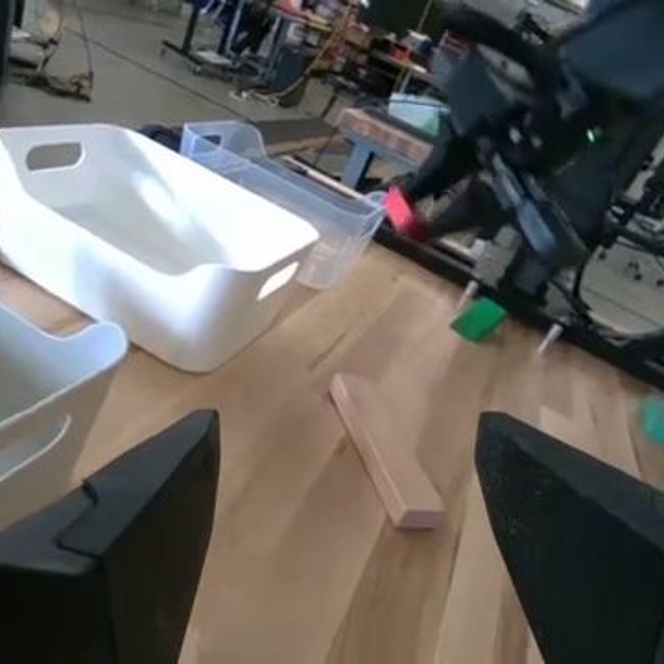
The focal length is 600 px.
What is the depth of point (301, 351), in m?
0.448
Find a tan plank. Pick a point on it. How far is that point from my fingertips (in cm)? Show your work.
Where the fingertips would meet: at (360, 442), depth ≈ 11.0 cm
Tan plank: at (384, 452), depth ≈ 35.8 cm
Ahead = object depth - fingertip depth = 35.8 - 11.0 = 24.8 cm
Right of the fingertips ≈ 3.8 cm
Down from the fingertips ≈ 5.0 cm
Distance = √(ahead² + right² + down²) = √(24.8² + 3.8² + 5.0²) = 25.6 cm
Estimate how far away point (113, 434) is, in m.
0.308
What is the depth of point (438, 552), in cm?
32.4
